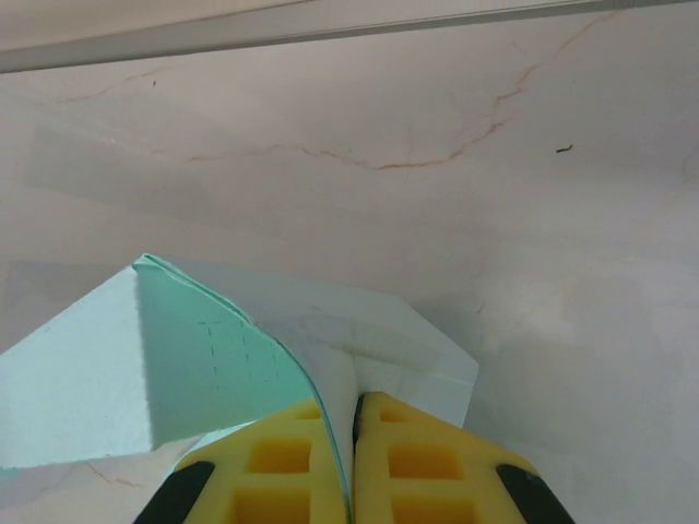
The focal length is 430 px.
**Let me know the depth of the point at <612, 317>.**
0.154 m

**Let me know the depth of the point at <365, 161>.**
0.211 m

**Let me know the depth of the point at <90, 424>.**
0.101 m

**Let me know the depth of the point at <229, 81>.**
0.264 m

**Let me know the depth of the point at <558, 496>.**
0.156 m

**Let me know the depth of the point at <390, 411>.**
0.081 m

